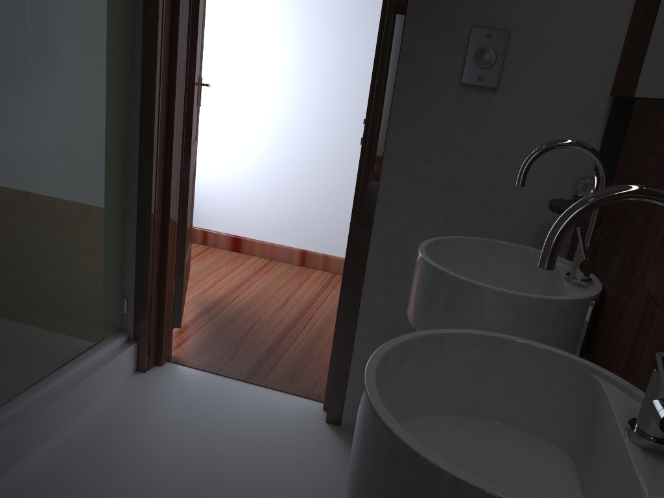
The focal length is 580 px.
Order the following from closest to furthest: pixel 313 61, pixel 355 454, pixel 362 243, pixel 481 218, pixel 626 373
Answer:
pixel 355 454
pixel 626 373
pixel 481 218
pixel 362 243
pixel 313 61

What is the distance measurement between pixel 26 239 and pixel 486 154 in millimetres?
1370

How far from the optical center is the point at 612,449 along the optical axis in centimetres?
75

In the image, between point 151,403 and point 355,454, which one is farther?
point 151,403

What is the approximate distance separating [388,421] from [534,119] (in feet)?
4.19

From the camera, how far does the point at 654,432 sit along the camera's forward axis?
27.4 inches

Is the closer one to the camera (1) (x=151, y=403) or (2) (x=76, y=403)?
(2) (x=76, y=403)

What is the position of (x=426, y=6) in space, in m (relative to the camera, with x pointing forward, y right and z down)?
(1.67, 0.27, -0.70)

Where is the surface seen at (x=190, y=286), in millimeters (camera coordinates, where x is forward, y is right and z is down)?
(3163, -779, 205)

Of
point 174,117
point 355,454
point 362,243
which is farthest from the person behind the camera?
point 174,117

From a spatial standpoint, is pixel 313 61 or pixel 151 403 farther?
pixel 313 61

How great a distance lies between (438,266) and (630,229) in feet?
1.27

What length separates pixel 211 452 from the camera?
6.19ft

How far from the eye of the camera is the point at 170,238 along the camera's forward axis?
2195 mm

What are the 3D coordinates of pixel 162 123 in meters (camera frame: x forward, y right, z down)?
(2.03, -0.60, -0.44)

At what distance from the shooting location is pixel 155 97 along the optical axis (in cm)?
196

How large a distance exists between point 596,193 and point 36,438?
177 cm

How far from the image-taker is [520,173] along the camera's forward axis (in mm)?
1274

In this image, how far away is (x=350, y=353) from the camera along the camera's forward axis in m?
2.03

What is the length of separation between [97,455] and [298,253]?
205 centimetres

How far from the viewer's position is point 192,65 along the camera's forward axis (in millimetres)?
2079

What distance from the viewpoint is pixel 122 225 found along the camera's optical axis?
6.88 feet

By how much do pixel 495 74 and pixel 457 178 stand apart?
32cm
